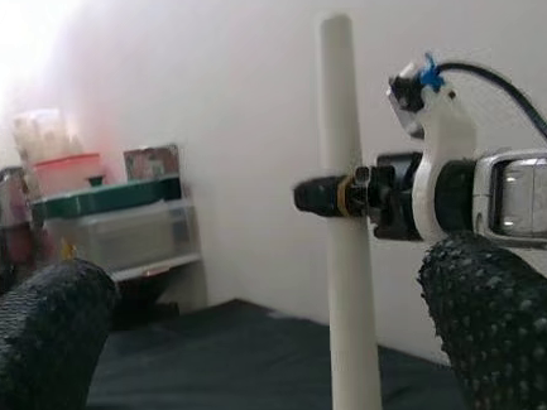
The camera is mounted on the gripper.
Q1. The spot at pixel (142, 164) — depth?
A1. 136.2 centimetres

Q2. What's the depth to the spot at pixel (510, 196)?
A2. 33.9 centimetres

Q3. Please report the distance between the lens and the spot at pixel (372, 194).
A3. 38.8 centimetres

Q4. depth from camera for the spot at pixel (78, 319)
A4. 7.8 centimetres

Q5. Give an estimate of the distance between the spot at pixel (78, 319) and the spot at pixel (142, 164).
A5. 133.0 centimetres

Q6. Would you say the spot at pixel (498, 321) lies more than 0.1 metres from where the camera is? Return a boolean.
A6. false

